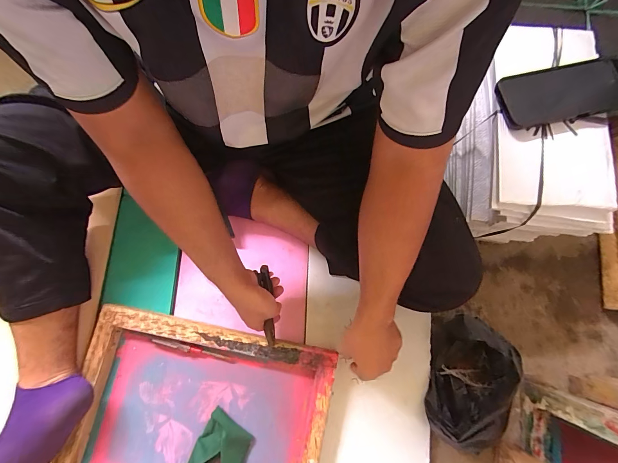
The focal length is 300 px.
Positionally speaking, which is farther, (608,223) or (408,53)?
(608,223)

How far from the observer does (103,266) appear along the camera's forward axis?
24.63 inches

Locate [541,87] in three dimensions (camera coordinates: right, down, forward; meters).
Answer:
(0.493, -0.306, 0.642)

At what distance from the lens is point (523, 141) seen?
42.0 cm

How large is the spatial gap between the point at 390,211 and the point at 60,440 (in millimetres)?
661

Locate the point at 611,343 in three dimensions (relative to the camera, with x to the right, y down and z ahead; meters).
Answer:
(0.564, 0.210, 0.565)

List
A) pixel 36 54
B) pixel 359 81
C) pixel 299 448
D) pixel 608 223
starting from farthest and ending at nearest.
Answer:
pixel 299 448 → pixel 608 223 → pixel 359 81 → pixel 36 54

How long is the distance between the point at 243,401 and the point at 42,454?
0.33 meters

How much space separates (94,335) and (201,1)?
596mm

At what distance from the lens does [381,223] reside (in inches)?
15.78

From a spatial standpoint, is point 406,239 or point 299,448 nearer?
point 406,239

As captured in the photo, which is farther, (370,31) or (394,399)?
(394,399)

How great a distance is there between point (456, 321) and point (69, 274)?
0.71 m

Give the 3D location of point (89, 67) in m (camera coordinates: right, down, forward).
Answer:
(-0.204, -0.153, 0.282)

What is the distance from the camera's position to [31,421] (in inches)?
19.51

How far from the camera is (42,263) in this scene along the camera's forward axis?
514mm

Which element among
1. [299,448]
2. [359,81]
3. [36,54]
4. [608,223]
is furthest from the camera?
[299,448]

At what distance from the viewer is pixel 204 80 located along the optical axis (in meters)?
0.33

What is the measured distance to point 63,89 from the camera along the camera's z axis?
290mm

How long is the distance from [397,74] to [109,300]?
25.80 inches

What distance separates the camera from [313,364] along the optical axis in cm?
55.5

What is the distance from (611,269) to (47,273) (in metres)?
1.02

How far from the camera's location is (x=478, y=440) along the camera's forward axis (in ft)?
1.56
